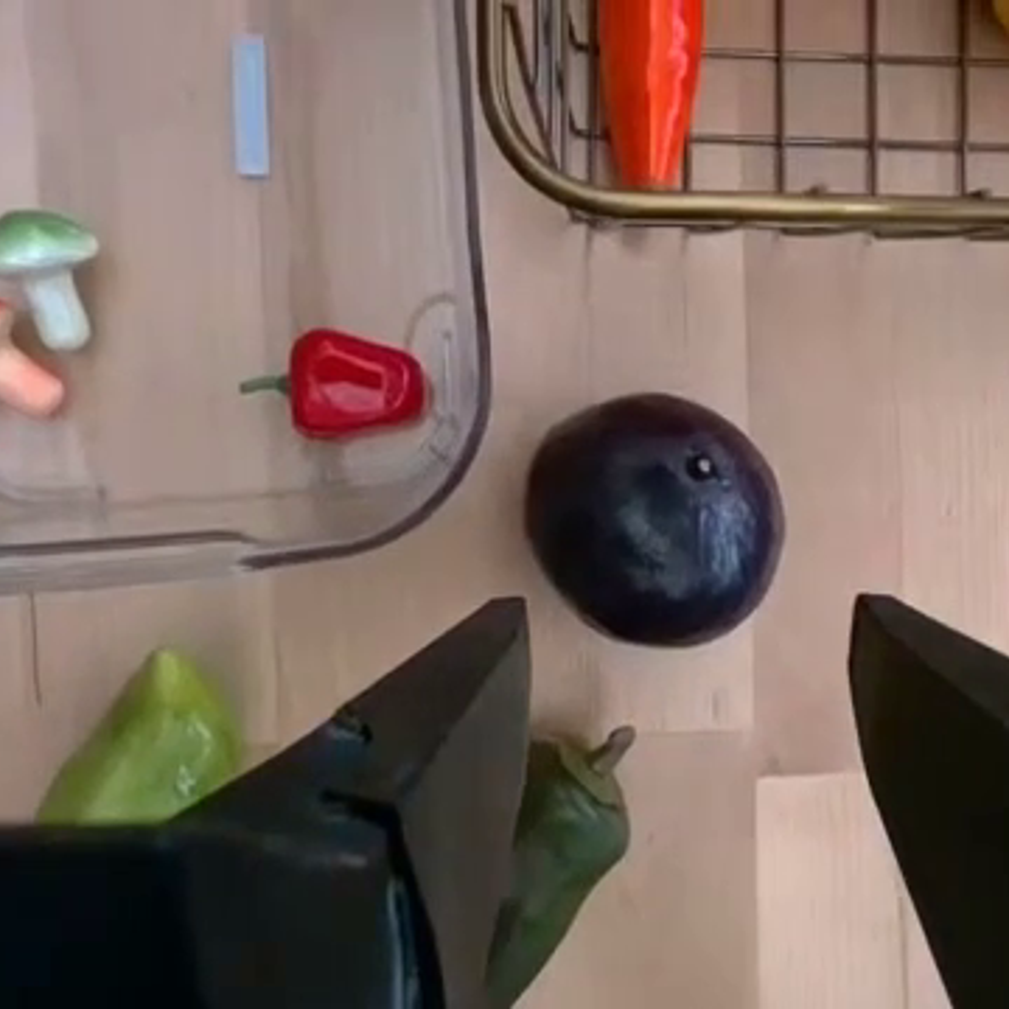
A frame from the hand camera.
Could you tell me whether the round purple eggplant @ x=657, y=517 would fit into a gap 3 centimeters wide? (Y/N)
N
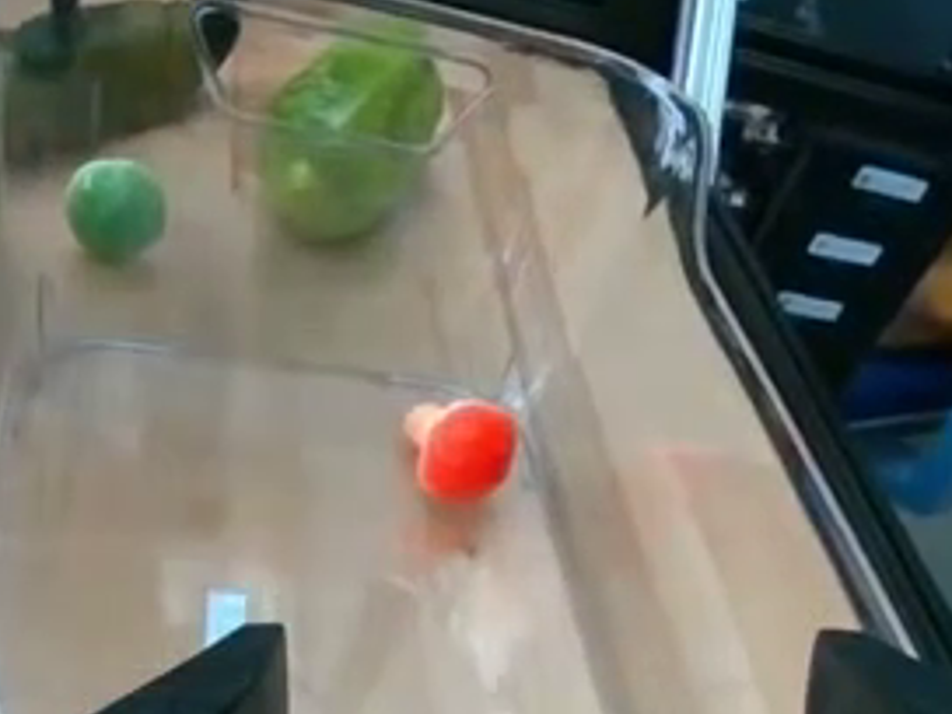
Could you tell me whether the tiny red radish @ x=467, y=453 would fit into a gap 4 centimeters wide? (Y/N)
Y
